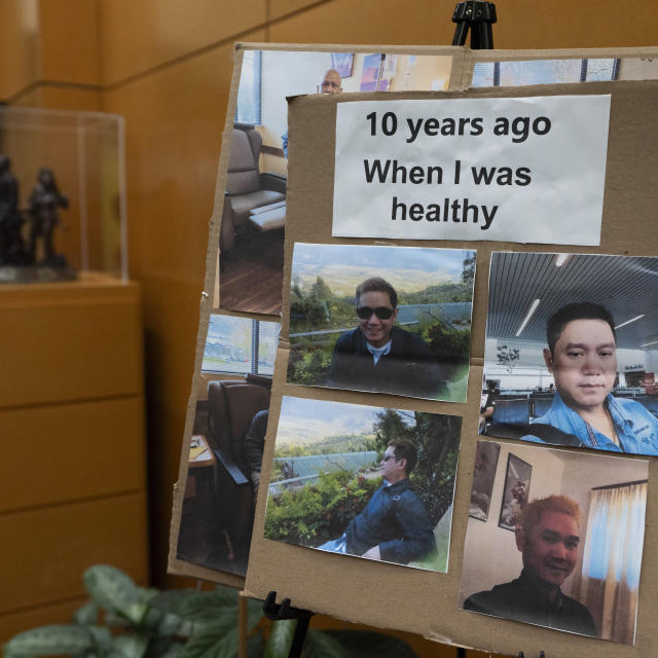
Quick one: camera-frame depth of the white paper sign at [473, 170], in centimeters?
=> 80.7 cm
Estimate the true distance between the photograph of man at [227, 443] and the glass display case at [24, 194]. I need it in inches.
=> 60.7 in
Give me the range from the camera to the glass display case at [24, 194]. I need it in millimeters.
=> 2281 mm
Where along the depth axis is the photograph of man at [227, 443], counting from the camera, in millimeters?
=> 972 mm
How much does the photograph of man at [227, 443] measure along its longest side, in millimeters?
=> 256 mm
